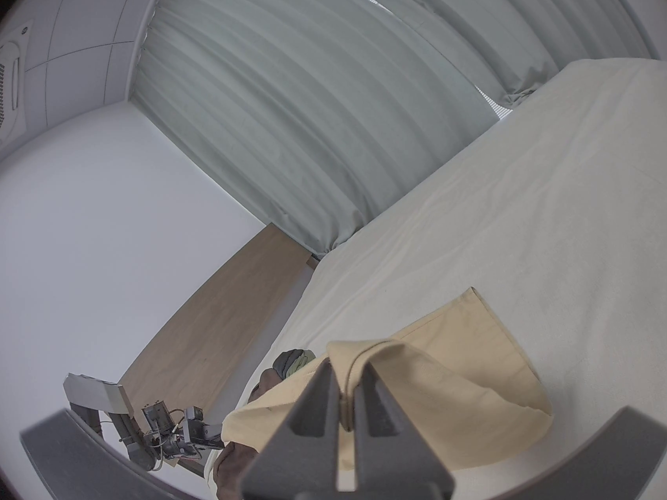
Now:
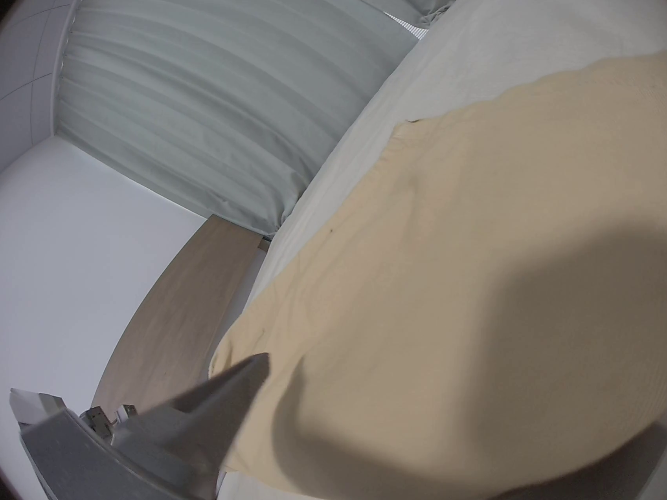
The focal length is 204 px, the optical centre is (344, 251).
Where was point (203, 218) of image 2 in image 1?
[262, 224]
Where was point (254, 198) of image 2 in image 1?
[313, 220]
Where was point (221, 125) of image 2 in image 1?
[300, 151]
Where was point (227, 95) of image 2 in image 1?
[311, 125]
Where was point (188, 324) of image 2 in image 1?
[234, 321]
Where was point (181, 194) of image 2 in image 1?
[246, 198]
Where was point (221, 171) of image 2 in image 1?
[290, 189]
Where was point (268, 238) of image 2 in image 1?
[316, 257]
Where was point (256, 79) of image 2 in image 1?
[342, 119]
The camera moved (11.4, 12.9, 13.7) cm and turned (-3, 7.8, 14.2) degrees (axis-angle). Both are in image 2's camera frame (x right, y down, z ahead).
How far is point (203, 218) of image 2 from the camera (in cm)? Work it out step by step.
Same point in image 1: (262, 224)
Lens distortion: too large to triangulate
Depth ≈ 122.3 cm
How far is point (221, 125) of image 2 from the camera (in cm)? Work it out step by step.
Same point in image 1: (300, 151)
Lens distortion: too large to triangulate
Depth ≈ 87.6 cm
